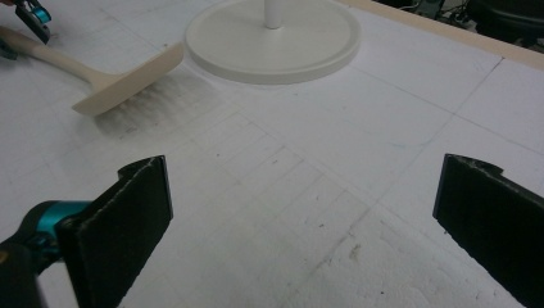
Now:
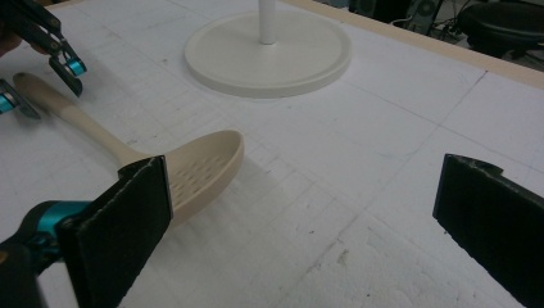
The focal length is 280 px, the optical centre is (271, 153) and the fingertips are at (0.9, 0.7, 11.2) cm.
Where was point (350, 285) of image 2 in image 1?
[363, 282]
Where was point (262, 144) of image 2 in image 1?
[268, 133]
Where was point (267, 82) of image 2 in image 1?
[273, 68]
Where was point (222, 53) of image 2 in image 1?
[225, 37]
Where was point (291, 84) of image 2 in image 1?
[298, 70]
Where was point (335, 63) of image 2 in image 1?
[344, 49]
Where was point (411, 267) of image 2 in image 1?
[427, 263]
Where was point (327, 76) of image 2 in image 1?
[336, 62]
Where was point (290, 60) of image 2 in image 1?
[297, 46]
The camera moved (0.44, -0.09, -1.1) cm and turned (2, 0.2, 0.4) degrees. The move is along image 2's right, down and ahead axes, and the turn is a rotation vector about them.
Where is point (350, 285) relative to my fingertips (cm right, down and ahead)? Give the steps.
In image 1: (363, 282)
Lens distortion: small
With the camera's turn undone = (363, 282) rotated by (-2, -0.2, -0.4) degrees = (364, 293)
Parallax in x = 364 - 350 = 14 px
Pixels from centre = 364 - 271 = 93 px
Depth = (focal length · move right - pixels from centre · move ahead) / parallax = (280 · 0.44 - 93 · (-1.1)) / 14 = (123.2 - (-102.3)) / 14 = 225.5 / 14 = 16.1 cm
Right of the camera = (x - centre x) · depth / focal length = (350 - 271) · 16.1 / 280 = 4.5 cm
Down from the camera = (y - centre y) · depth / focal length = (285 - 153) · 16.1 / 280 = 7.6 cm
From the fingertips = (right, down, depth) - fingertips = (4.5, 7.6, 16.1) - (0.9, 0.7, 11.2) = (3.6, 6.9, 4.9) cm
Would the fingertips close on that exact spot? no
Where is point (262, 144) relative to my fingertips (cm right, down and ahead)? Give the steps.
In image 1: (268, 133)
Lens distortion: small
With the camera's turn undone = (268, 133) rotated by (-2, -0.2, -0.4) degrees = (267, 143)
Parallax in x = 267 - 262 = 5 px, too small to triangulate
Depth ≈ 24.1 cm
Right of the camera = (x - centre x) · depth / focal length = (262 - 271) · 24.1 / 280 = -0.8 cm
Down from the camera = (y - centre y) · depth / focal length = (144 - 153) · 24.1 / 280 = -0.8 cm
From the fingertips = (right, down, depth) - fingertips = (-0.8, -0.8, 24.1) - (0.9, 0.7, 11.2) = (-1.7, -1.5, 12.9) cm
Would the fingertips close on that exact spot? no
